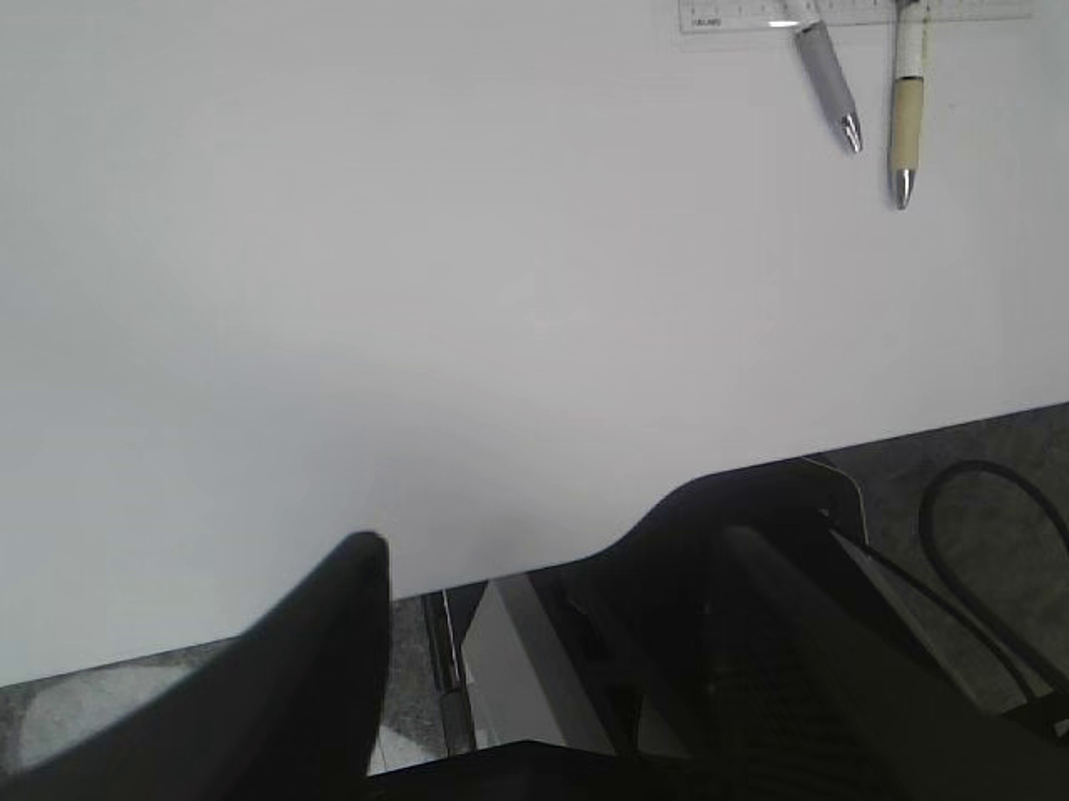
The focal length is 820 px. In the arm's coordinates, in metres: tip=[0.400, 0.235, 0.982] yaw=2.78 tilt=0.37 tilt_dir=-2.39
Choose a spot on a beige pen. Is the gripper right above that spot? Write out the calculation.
Beige pen: at (911, 45)
Where the gripper would land: (454, 430)
Error right in the picture ≈ 0.193 m
Error up in the picture ≈ 0.164 m
Picture right, in the arm's axes = (cos(yaw), sin(yaw)) = (cos(2.78), sin(2.78)) = (-0.935, 0.354)
Picture up, in the arm's axes = (-sin(yaw), cos(yaw)) = (-0.354, -0.935)
Move = error right × picture right + error up × picture up = 0.193 × (-0.935, 0.354) + 0.164 × (-0.354, -0.935) = (-0.239, -0.085) m
Goal = tip + move = (0.400, 0.235) + (-0.239, -0.085) = (0.161, 0.150) m
Distance to move = √((-0.239)² + (-0.085)²) = 0.254 m
Lined up (within 0.02 m)? 0.254 ≥ 0.02, so no
